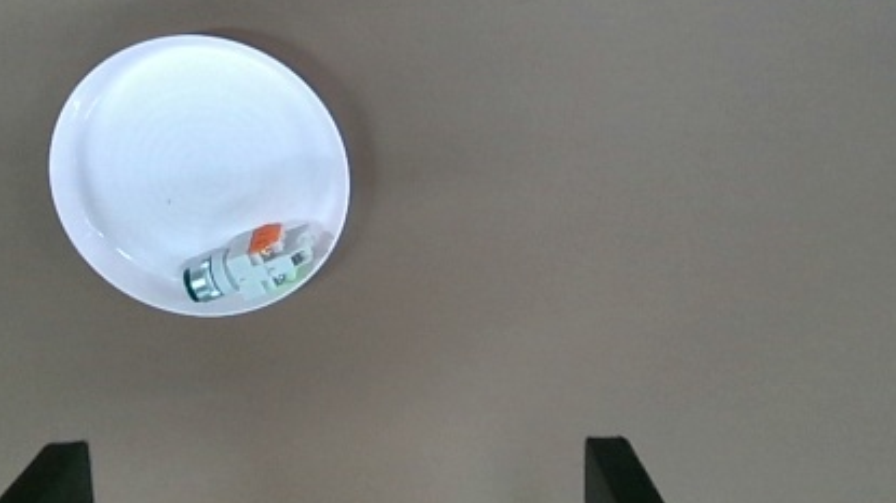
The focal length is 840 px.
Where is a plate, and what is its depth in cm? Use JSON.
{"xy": [195, 143], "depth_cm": 51.8}
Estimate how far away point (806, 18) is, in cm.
50.0
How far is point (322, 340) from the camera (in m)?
0.57
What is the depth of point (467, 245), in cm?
54.7
